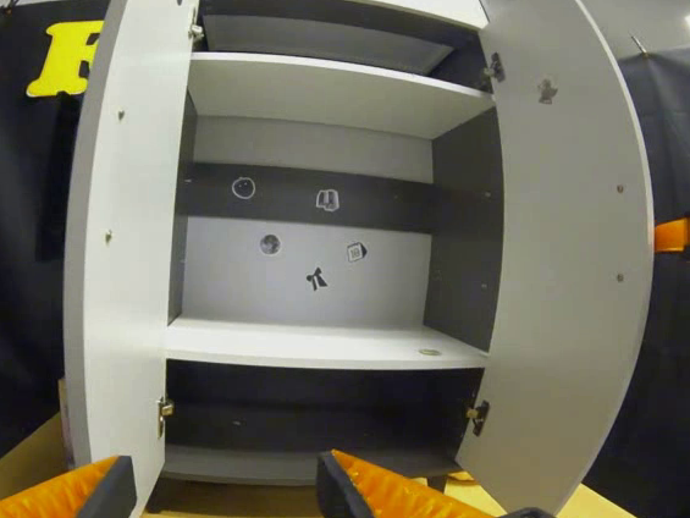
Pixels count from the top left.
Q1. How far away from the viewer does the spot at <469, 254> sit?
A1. Roughly 25.9 in from the viewpoint.

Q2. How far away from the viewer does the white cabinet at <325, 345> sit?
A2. Roughly 22.2 in from the viewpoint.

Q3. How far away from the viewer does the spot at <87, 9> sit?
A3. Roughly 29.9 in from the viewpoint.

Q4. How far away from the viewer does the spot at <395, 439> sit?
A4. Roughly 24.5 in from the viewpoint.

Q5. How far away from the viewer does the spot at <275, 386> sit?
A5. Roughly 27.5 in from the viewpoint.

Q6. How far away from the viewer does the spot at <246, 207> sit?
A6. Roughly 28.0 in from the viewpoint.

